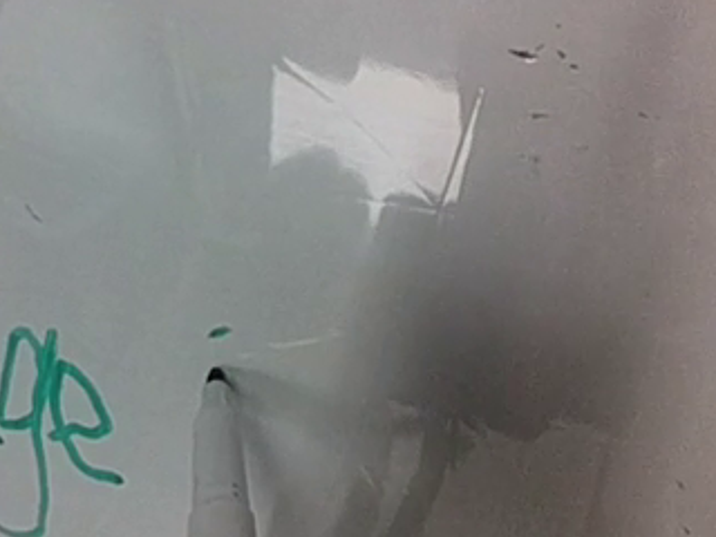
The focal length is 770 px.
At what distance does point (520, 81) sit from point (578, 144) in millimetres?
13

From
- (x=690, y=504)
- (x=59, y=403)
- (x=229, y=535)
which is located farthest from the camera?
(x=59, y=403)

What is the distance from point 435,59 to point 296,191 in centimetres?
3.1

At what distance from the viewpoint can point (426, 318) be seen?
12.7cm

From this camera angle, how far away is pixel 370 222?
125 mm

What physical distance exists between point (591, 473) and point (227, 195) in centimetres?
8.0

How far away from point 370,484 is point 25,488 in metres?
0.080

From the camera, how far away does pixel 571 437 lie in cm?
12.8

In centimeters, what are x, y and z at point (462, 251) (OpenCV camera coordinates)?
(1.7, -0.3, 12.3)

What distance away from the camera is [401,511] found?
5.46 inches

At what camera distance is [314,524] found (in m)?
0.143

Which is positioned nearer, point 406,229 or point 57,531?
point 406,229

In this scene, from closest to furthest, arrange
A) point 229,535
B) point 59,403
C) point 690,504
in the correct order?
point 229,535 → point 690,504 → point 59,403

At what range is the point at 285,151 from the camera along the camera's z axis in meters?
0.124

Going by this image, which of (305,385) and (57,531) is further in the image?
(57,531)

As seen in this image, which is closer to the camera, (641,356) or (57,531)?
(641,356)

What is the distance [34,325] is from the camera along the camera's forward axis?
14.4 cm

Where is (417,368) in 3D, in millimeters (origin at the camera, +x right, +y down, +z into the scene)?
(10, 17, 130)

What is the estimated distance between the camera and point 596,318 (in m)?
0.122

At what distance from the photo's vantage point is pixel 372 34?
116 millimetres

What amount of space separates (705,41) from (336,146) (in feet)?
0.199

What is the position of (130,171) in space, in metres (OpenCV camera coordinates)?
(-0.040, -0.017, 0.130)

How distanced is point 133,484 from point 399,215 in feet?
0.260
